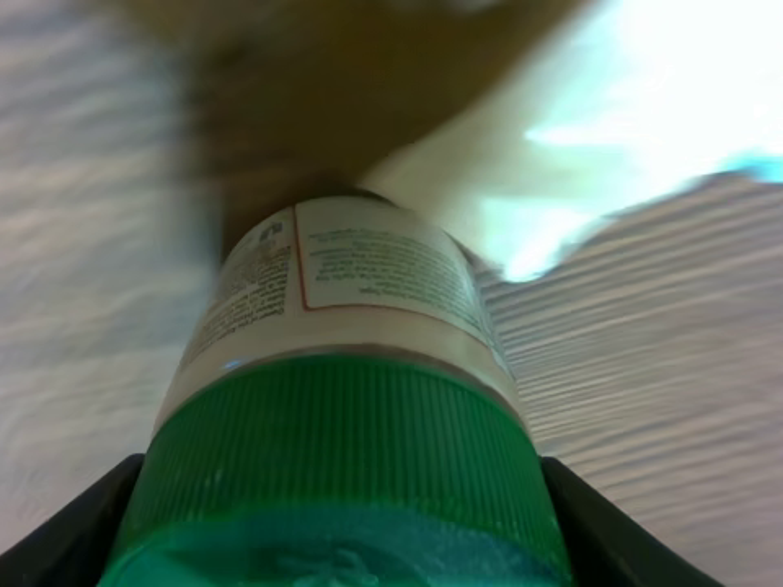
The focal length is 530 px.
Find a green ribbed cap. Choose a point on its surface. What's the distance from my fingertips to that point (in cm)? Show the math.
Where the fingertips would meet: at (356, 485), depth: about 9.5 cm
Green ribbed cap: at (341, 470), depth: about 6.0 cm
Forward = object depth - fingertip depth = 6.0 - 9.5 = -3.5 cm
Right of the fingertips: about -0.2 cm
Down from the fingertips: about -1.5 cm
Straight-line distance = sqrt(forward^2 + right^2 + down^2) = sqrt((-3.5)^2 + (-0.2)^2 + (-1.5)^2) = 3.8 cm
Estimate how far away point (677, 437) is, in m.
0.18
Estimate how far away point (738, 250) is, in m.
0.14
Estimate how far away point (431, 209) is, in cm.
13.0
